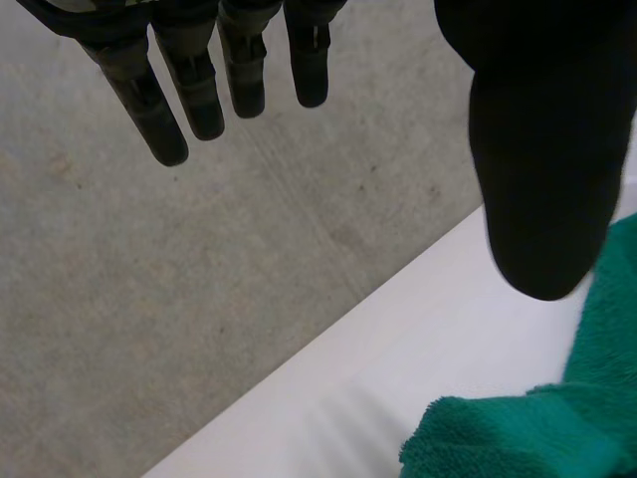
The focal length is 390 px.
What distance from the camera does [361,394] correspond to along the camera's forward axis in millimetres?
404

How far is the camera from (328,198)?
627 mm

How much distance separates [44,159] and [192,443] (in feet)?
1.415

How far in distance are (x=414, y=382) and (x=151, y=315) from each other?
37.2 centimetres

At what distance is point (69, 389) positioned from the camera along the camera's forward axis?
0.518 m

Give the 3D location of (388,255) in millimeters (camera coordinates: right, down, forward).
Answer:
(117, 22, 660)

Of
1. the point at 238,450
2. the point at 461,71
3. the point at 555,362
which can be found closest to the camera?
the point at 555,362

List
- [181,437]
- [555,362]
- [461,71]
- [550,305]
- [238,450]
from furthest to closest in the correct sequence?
[461,71] > [181,437] > [238,450] > [550,305] > [555,362]

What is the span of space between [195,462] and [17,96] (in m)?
0.517

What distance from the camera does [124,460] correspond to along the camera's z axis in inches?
21.25

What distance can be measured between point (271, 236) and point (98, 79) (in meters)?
0.318

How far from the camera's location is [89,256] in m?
0.523

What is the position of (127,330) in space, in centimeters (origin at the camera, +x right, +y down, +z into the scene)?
(-26.6, 12.2, 53.9)

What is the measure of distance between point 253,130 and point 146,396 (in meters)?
0.414

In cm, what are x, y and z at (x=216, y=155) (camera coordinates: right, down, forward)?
(-15.1, -12.7, 57.2)

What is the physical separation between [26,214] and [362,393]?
475 millimetres

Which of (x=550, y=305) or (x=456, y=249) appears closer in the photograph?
(x=550, y=305)

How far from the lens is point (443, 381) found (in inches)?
13.73

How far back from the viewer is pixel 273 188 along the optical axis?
23.56 inches

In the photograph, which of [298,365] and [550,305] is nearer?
[550,305]

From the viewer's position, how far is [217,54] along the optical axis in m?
0.570

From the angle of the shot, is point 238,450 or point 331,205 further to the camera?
point 331,205

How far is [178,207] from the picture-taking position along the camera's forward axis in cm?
55.7
